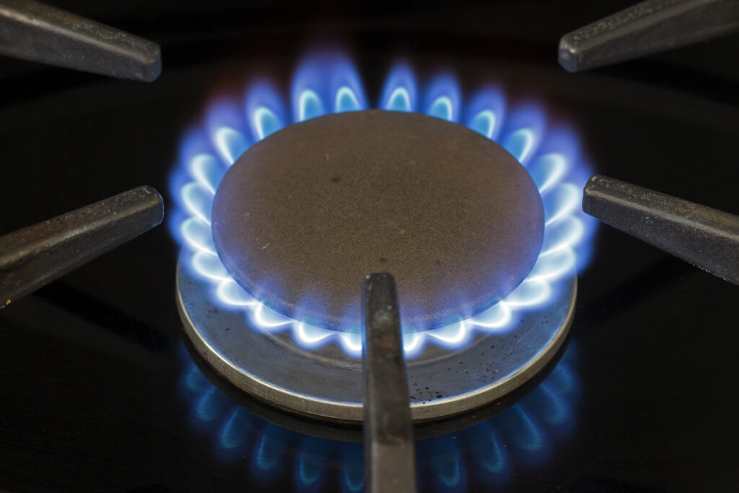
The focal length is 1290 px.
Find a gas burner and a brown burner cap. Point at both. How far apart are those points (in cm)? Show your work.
Gas burner: at (369, 224), depth: about 29.4 cm
Brown burner cap: at (377, 219), depth: about 29.6 cm
Gap across the image: about 0.2 cm
Depth gap = 29.6 - 29.4 = 0.2 cm
Distance = sqrt(gap across the image^2 + depth gap^2) = sqrt(0.2^2 + 0.2^2) = 0.3 cm
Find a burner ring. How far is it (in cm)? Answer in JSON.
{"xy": [342, 372], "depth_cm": 27.6}
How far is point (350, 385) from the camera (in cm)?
27.3
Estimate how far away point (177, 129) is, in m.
0.345
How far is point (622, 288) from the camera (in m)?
0.301
